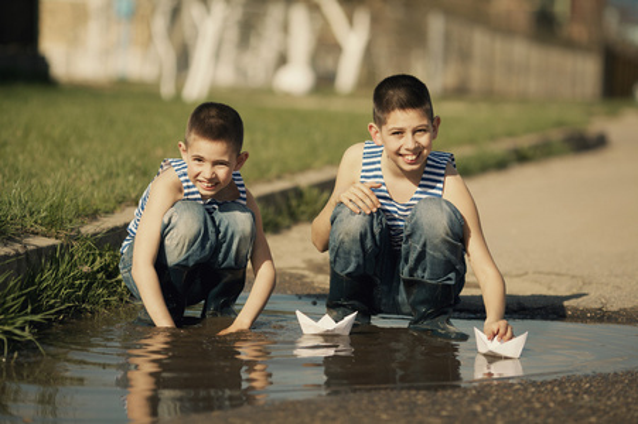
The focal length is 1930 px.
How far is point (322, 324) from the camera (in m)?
6.645
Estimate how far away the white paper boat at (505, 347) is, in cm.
617.9
